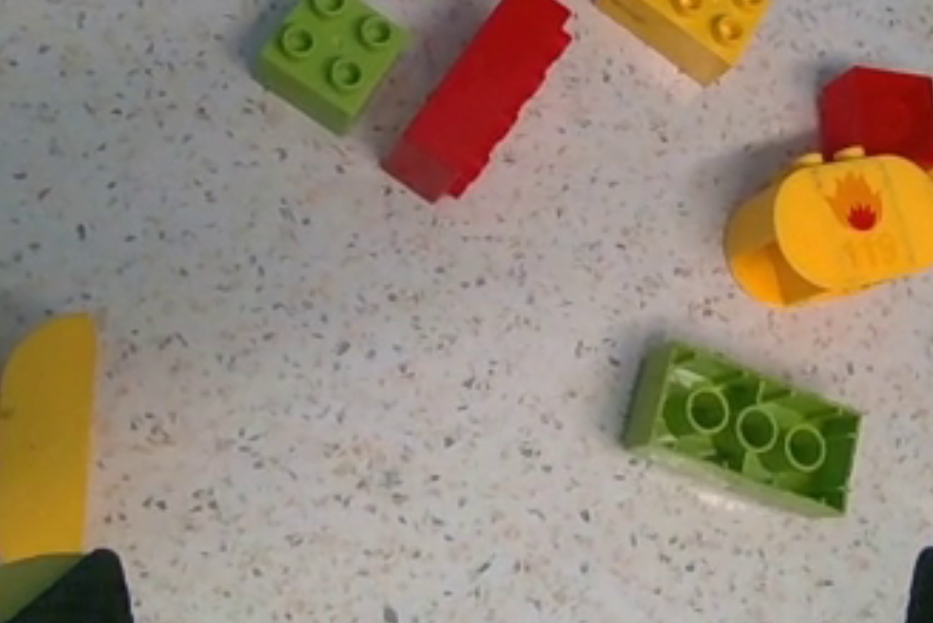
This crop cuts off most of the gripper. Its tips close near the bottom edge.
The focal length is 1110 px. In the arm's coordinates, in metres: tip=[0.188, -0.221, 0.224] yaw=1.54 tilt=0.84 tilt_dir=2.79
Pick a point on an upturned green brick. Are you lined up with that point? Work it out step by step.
Upturned green brick: pixel (740, 428)
Spot straight below the gripper: (247, 583)
Offset right in the picture ≈ 0.139 m
Offset up in the picture ≈ 0.044 m
Picture right, in the arm's axes = (cos(yaw), sin(yaw)) = (cos(1.54), sin(1.54)) = (0.031, 1.000)
Picture up, in the arm's axes = (-sin(yaw), cos(yaw)) = (-1.000, 0.031)
Move = offset right * picture right + offset up * picture up = 0.139 * (0.031, 1.000) + 0.044 * (-1.000, 0.031) = (-0.040, 0.140) m
New position = tip + move = (0.188, -0.221) + (-0.040, 0.140) = (0.148, -0.081) m
Distance to move = sqrt((-0.040)^2 + 0.140^2) = 0.146 m
Lined up (within 0.02 m)? 0.146 >= 0.02, so no
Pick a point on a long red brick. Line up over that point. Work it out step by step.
Long red brick: pixel (482, 86)
Spot straight below the gripper: (247, 583)
Offset right in the picture ≈ 0.051 m
Offset up in the picture ≈ 0.133 m
Picture right, in the arm's axes = (cos(yaw), sin(yaw)) = (cos(1.54), sin(1.54)) = (0.031, 1.000)
Picture up, in the arm's axes = (-sin(yaw), cos(yaw)) = (-1.000, 0.031)
Move = offset right * picture right + offset up * picture up = 0.051 * (0.031, 1.000) + 0.133 * (-1.000, 0.031) = (-0.131, 0.055) m
New position = tip + move = (0.188, -0.221) + (-0.131, 0.055) = (0.057, -0.166) m
Distance to move = sqrt((-0.131)^2 + 0.055^2) = 0.142 m
Already lined up (within 0.02 m)? 0.142 >= 0.02, so no
